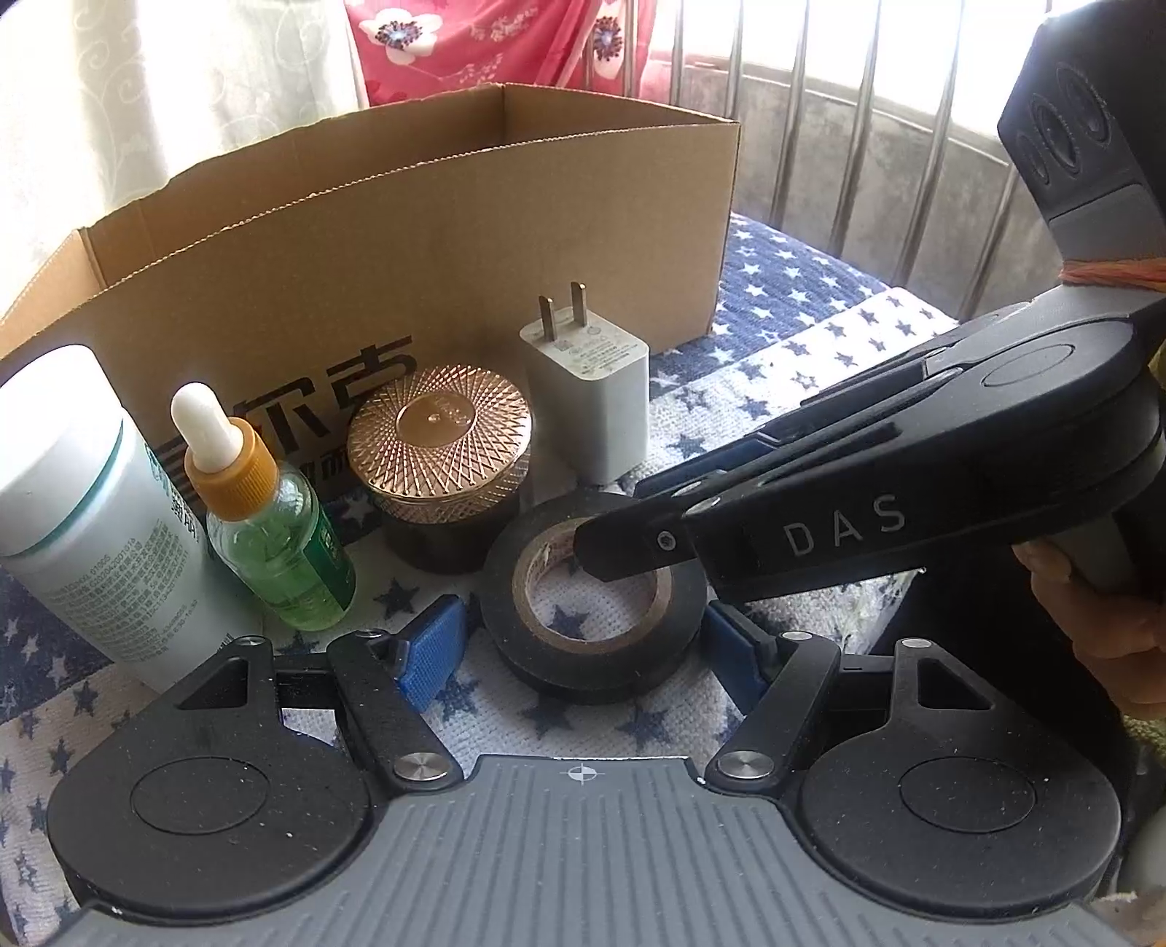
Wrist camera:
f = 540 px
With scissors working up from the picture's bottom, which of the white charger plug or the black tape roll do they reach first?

The black tape roll.

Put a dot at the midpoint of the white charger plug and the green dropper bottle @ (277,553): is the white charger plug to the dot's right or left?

Right.

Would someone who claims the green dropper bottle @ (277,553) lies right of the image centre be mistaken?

Yes.

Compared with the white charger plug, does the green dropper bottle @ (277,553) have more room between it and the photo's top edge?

Yes.

